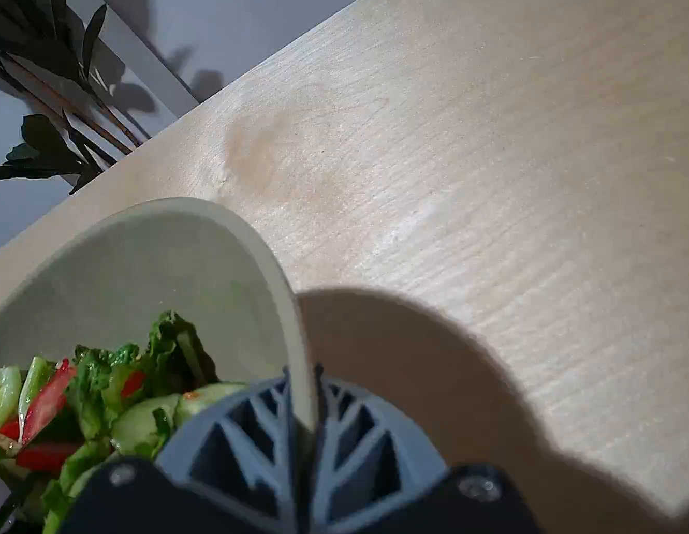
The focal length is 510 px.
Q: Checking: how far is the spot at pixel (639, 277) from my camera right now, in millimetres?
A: 177 mm.
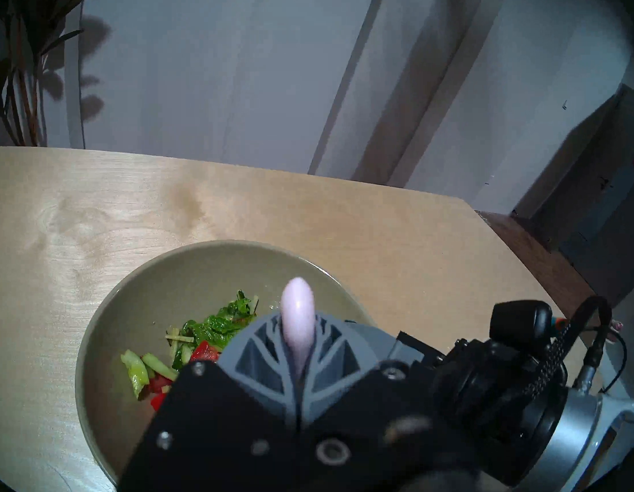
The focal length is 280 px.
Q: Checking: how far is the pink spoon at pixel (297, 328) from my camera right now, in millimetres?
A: 105 mm.
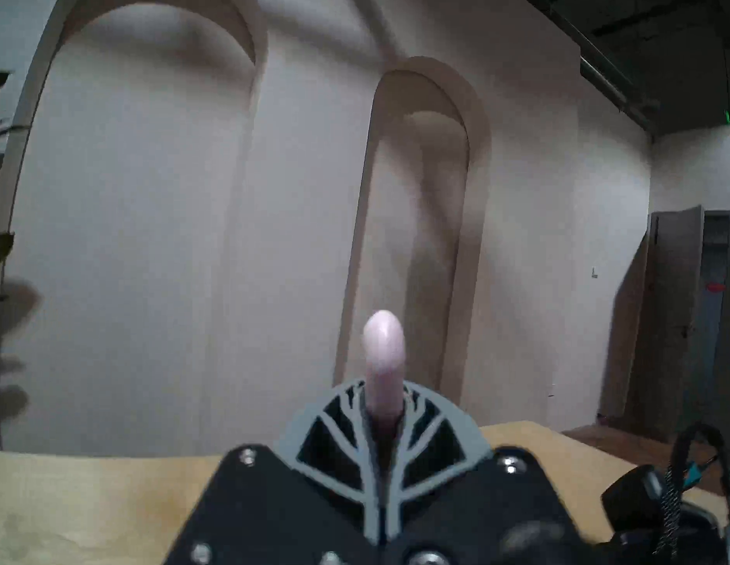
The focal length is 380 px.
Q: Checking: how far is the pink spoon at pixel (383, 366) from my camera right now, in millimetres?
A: 99 mm.
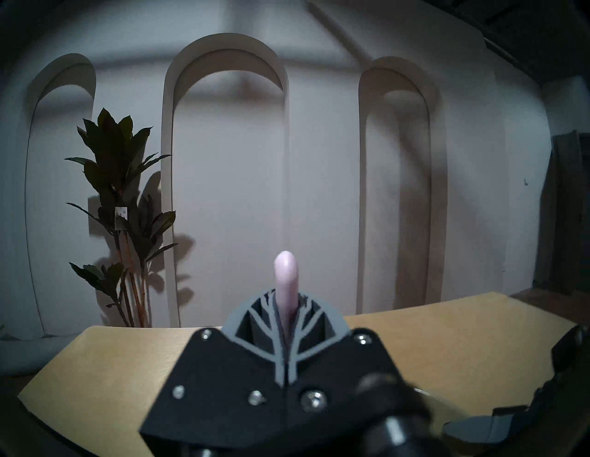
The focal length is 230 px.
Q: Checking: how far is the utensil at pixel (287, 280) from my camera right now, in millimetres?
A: 104 mm.
